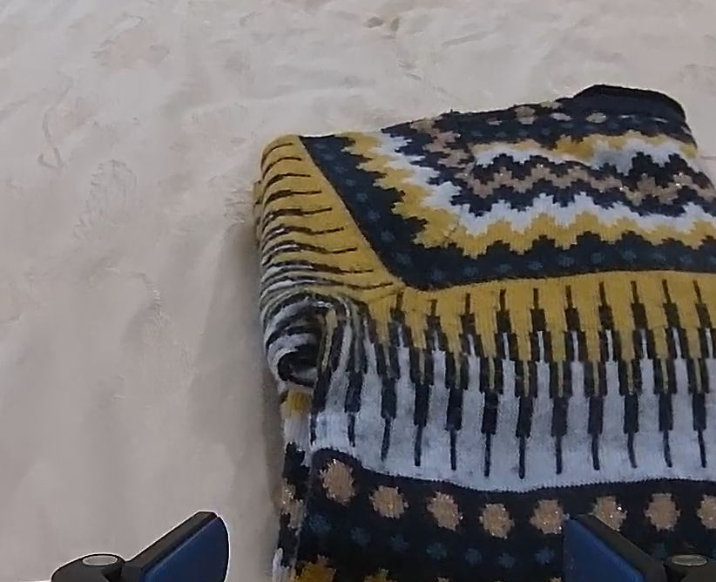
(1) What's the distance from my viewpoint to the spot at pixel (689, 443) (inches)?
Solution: About 6.8in.
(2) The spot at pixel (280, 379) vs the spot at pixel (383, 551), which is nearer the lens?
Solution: The spot at pixel (383, 551).
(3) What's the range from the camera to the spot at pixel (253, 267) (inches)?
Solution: About 10.3in.
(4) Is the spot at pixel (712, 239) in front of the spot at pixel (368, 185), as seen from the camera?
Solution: Yes.
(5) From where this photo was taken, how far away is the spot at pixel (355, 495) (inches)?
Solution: About 6.5in.
